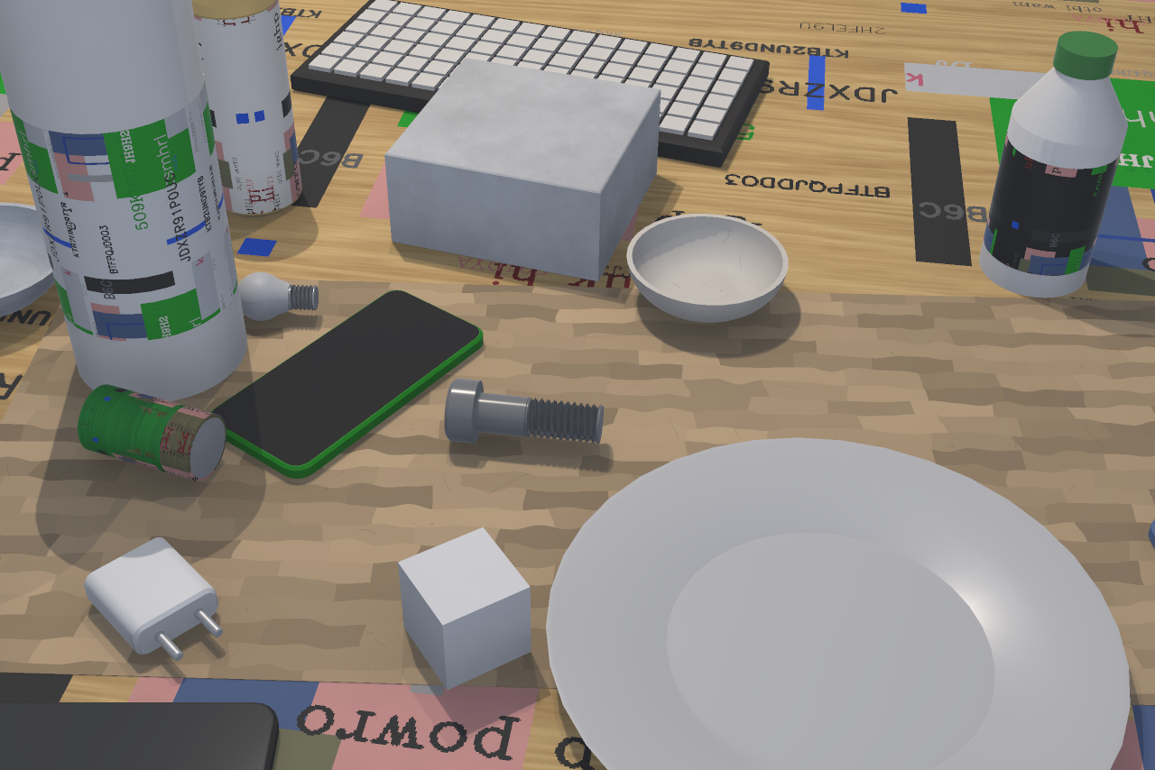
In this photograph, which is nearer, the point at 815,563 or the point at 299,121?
the point at 815,563

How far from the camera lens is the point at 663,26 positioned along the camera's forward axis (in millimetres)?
1088

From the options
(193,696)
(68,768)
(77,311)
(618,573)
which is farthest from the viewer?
(77,311)

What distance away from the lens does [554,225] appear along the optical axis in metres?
0.820

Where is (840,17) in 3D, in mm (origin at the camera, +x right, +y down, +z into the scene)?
(196, -275, 1103)

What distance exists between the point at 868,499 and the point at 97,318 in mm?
379

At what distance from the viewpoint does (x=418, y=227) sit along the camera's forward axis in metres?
0.851

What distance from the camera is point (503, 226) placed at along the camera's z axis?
2.728 ft

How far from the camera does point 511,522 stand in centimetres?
68.5

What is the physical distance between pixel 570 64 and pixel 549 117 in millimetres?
156

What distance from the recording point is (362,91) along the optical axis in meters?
0.985

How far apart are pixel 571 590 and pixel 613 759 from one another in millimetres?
89

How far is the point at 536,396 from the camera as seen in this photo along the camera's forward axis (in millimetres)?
756

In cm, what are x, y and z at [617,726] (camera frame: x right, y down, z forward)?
(1.6, 13.4, 57.8)

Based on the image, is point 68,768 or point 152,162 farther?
point 152,162

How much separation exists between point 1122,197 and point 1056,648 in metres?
0.397

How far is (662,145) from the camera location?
935 mm
